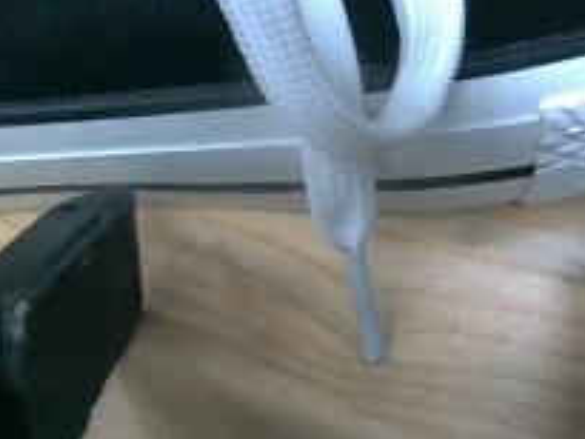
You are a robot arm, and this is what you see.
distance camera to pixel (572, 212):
4 inches
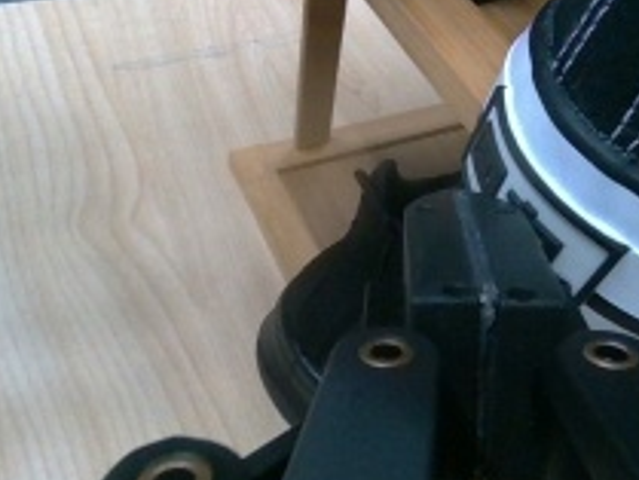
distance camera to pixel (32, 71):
16 inches
